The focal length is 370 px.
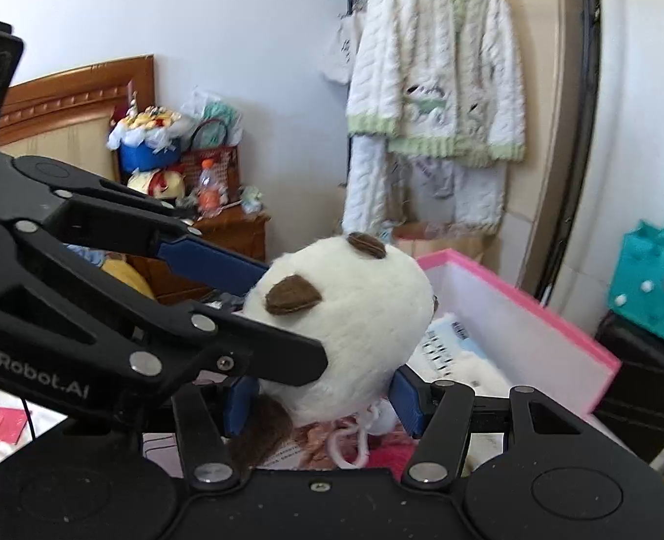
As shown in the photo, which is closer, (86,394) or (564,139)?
(86,394)

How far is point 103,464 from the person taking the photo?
0.053 metres

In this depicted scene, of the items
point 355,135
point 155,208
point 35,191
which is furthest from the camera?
point 355,135

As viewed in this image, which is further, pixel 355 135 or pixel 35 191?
pixel 355 135

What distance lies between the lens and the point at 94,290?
76 mm

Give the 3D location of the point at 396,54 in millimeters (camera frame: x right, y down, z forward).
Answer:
(153, -504, 735)

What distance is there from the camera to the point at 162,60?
3.204 feet

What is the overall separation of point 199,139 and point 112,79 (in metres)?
0.382

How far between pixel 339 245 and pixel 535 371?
233 mm

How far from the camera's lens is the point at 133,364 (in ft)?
0.216

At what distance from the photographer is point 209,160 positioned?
972 mm

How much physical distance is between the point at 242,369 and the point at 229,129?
1.182m

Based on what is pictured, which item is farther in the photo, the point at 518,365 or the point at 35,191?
the point at 518,365

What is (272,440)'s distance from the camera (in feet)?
0.398

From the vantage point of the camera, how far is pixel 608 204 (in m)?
0.738

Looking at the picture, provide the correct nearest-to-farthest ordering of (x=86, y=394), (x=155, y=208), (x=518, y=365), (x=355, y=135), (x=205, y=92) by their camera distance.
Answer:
(x=86, y=394)
(x=155, y=208)
(x=518, y=365)
(x=355, y=135)
(x=205, y=92)

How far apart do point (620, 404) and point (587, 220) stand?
48.5 centimetres

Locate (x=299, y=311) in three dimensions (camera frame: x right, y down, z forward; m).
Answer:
(-0.011, 0.014, 0.125)

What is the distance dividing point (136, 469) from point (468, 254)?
1.154m

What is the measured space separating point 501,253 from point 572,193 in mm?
377

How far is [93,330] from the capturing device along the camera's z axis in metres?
0.065

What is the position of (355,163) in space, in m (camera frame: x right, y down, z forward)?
(0.064, -0.281, 0.938)

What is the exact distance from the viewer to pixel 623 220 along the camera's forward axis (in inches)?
27.91
